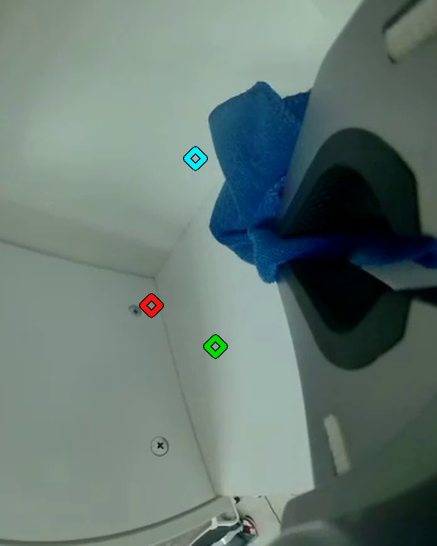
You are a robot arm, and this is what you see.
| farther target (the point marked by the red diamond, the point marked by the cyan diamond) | the point marked by the red diamond |
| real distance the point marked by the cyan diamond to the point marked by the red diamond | 165 mm |
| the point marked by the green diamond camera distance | 154 mm |
